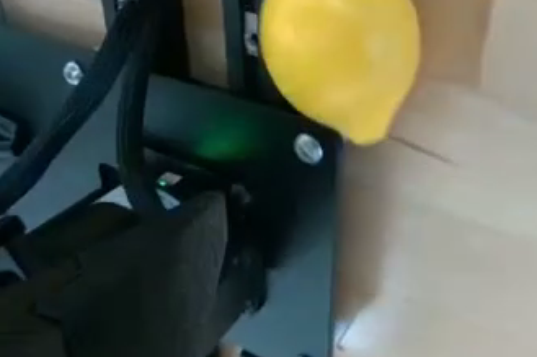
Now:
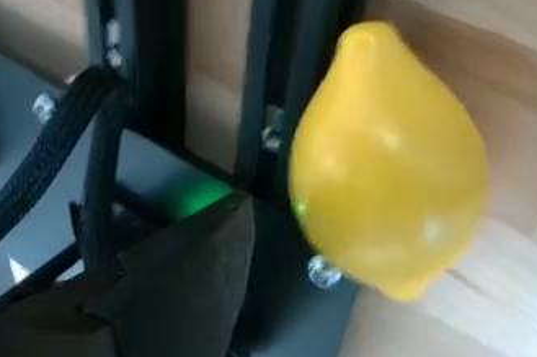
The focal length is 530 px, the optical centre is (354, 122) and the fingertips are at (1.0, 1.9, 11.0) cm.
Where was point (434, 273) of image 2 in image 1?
[391, 111]
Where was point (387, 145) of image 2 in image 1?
[334, 6]
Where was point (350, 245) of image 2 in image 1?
[321, 94]
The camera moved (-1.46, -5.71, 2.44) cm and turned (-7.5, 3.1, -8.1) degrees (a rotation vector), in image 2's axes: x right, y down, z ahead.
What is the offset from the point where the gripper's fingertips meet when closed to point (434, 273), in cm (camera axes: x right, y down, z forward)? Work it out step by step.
Same point in image 1: (391, 111)
Lens distortion: small
Without the rotation = (391, 111) rotated by (7.5, -3.1, 8.1) degrees = (369, 45)
Disparity in y = 45 - 273 = -228 px
Pixels from centre = 45 - 122 = -77 px
Depth = (focal length × move down - pixels from centre × move ahead) / disparity = (530 × (-5.71) - (-77) × 2.44) / (-228) = (-3026.3 - (-187.88)) / (-228) = -2838.42 / (-228) = 12.4 cm
Right of the camera = (x - centre x) × depth / focal length = (434 - 354) × 12.4 / 530 = 1.9 cm
Down from the camera = (y - centre y) × depth / focal length = (273 - 122) × 12.4 / 530 = 3.5 cm
From the fingertips = (right, down, depth) - fingertips = (1.9, 3.5, 12.4) - (1.0, 1.9, 11.0) = (0.9, 1.6, 1.4) cm
Would closing now pinch that exact spot? no
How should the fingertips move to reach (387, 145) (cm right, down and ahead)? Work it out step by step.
Same point in image 1: (334, 6)
Lens distortion: small
Without the rotation = (334, 6) rotated by (7.5, -3.1, 8.1) degrees = (326, -73)
Disparity in y = -73 - 145 = -218 px
Pixels from centre = -73 - 122 = -195 px
Depth = (focal length × move down - pixels from centre × move ahead) / disparity = (530 × (-5.71) - (-195) × 2.44) / (-218) = (-3026.3 - (-475.8)) / (-218) = -2550.5 / (-218) = 11.7 cm
Right of the camera = (x - centre x) × depth / focal length = (387 - 354) × 11.7 / 530 = 0.7 cm
Down from the camera = (y - centre y) × depth / focal length = (145 - 122) × 11.7 / 530 = 0.5 cm
From the fingertips = (right, down, depth) - fingertips = (0.7, 0.5, 11.7) - (1.0, 1.9, 11.0) = (-0.3, -1.4, 0.7) cm
Would closing now pinch that exact spot? maybe
